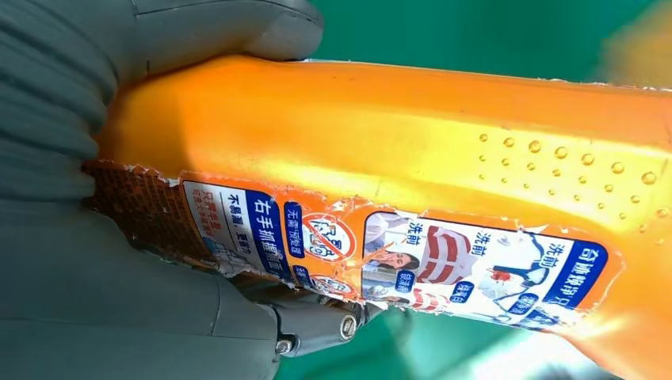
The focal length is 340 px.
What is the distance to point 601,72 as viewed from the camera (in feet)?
0.817

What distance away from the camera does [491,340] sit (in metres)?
0.395

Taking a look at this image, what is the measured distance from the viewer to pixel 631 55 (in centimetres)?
24.7

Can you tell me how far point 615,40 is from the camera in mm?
239

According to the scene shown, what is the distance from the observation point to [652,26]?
0.238m

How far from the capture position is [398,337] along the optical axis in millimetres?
345
